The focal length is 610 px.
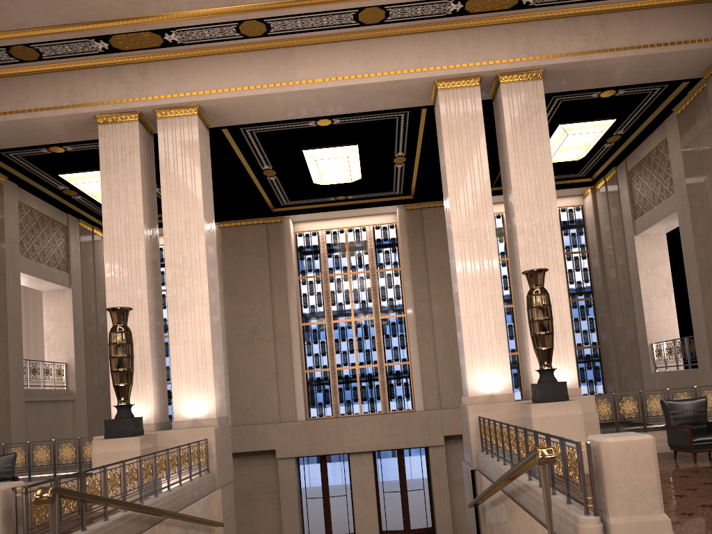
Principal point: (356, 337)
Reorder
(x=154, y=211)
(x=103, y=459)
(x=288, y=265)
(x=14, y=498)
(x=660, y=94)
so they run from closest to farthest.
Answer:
1. (x=14, y=498)
2. (x=103, y=459)
3. (x=154, y=211)
4. (x=660, y=94)
5. (x=288, y=265)

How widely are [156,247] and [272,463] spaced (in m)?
7.91

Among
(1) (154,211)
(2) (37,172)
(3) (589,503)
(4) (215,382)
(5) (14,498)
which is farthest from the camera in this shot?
(2) (37,172)

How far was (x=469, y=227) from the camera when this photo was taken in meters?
9.96

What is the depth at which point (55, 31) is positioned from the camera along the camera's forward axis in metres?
9.51

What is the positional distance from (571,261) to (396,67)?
30.2ft

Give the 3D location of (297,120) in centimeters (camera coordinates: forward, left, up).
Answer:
(1123, 108, 397)

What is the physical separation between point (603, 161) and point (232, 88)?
962 centimetres

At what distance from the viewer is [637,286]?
577 inches

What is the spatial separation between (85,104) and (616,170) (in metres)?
12.1

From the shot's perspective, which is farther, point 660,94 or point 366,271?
point 366,271

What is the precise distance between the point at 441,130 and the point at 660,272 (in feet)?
24.5

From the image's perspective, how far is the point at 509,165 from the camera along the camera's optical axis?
32.9ft

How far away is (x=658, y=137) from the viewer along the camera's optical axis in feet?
42.9

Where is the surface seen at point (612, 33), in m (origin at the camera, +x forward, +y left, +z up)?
(9.97, -4.18, 4.95)

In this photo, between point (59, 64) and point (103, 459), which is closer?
point (103, 459)

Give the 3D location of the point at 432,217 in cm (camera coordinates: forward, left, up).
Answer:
(1682, -209, 330)

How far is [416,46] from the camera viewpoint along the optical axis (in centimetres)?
1010

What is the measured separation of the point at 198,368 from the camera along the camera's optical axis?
32.7 ft

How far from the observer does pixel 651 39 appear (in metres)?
9.93

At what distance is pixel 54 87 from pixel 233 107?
118 inches

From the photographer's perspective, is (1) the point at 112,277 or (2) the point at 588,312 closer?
(1) the point at 112,277

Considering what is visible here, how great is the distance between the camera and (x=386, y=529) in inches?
644
